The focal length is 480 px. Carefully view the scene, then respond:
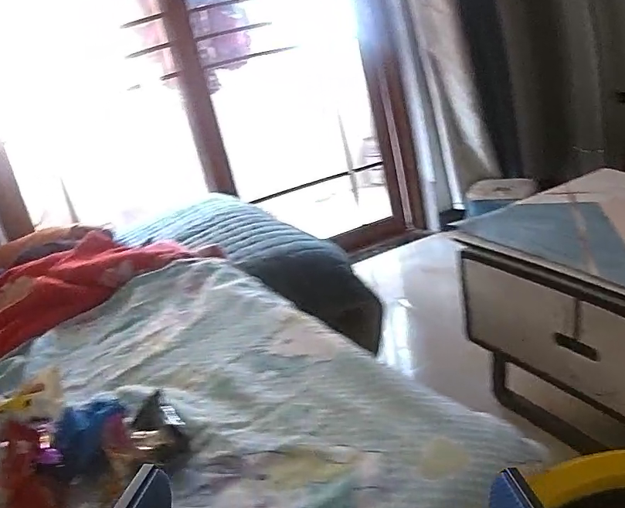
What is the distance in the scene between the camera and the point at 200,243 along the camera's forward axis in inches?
44.01

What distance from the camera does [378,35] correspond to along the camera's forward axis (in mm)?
1964

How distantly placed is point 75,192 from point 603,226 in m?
1.724

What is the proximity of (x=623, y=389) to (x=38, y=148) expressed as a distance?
1.927 metres

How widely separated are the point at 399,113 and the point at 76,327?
1.829 metres

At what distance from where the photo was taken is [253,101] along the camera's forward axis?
191.2 centimetres

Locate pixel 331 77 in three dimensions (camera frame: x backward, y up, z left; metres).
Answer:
(-2.014, 0.791, -0.075)

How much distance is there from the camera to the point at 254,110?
1.924 meters

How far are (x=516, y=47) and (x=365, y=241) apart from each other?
120.1 cm

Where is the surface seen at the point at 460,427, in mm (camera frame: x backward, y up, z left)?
(-276, -108, -94)

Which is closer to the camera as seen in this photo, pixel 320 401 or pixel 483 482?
pixel 483 482

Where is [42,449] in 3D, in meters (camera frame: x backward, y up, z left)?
(-0.275, -0.128, 0.194)

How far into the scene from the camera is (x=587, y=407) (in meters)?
0.889

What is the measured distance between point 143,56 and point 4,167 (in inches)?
26.24

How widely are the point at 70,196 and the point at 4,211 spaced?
272 mm

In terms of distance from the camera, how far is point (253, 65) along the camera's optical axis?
1872 millimetres

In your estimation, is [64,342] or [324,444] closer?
[324,444]

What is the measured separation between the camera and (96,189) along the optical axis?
67.26 inches

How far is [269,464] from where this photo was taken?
278 millimetres

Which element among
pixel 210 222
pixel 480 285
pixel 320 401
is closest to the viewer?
pixel 320 401

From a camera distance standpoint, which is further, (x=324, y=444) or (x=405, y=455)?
(x=324, y=444)

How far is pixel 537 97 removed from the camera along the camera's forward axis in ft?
6.640

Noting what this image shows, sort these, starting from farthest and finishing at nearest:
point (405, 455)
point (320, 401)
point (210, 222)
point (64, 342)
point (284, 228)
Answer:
point (210, 222)
point (284, 228)
point (64, 342)
point (320, 401)
point (405, 455)
